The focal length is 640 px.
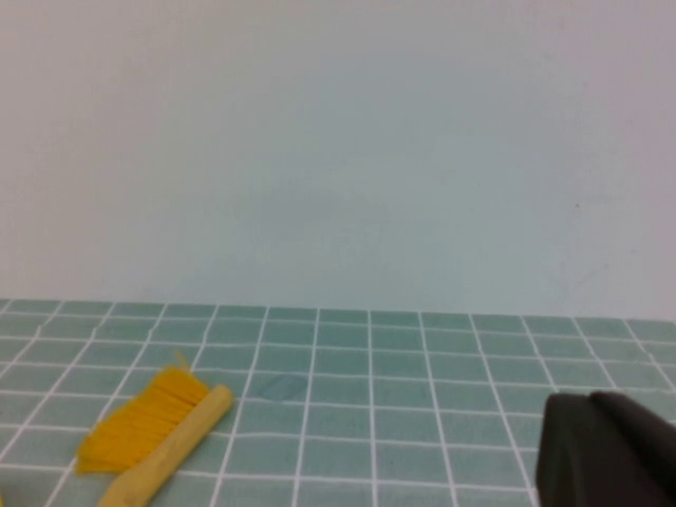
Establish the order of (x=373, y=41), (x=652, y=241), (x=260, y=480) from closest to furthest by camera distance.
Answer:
(x=260, y=480) < (x=373, y=41) < (x=652, y=241)

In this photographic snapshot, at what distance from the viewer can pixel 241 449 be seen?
42.3cm

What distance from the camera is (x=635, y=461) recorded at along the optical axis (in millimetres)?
89

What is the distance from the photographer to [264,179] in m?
0.547

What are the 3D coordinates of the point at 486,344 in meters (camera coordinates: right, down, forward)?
(0.129, 0.066, 0.553)

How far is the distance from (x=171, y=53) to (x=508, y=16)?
25.7 cm

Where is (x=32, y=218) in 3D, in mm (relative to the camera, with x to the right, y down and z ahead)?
(-268, -44, 569)

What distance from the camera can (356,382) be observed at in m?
0.497

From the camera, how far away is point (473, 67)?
1.633 feet

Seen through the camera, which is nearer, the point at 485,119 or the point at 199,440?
the point at 199,440

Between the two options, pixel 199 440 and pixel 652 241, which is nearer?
pixel 199 440

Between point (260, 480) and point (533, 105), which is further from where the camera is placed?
point (533, 105)

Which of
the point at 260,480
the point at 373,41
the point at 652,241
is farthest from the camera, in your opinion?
the point at 652,241

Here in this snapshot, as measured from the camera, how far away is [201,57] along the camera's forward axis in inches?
19.70

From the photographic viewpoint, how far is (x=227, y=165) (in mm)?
542

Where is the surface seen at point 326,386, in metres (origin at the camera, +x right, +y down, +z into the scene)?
(-0.007, 0.091, 0.491)

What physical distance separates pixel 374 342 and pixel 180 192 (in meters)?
0.212

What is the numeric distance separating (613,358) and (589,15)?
27.4cm

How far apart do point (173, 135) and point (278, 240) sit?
0.125m

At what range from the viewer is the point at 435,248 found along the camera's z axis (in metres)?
0.574

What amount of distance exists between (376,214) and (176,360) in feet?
0.682

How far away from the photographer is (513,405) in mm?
477

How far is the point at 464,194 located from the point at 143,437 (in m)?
0.319
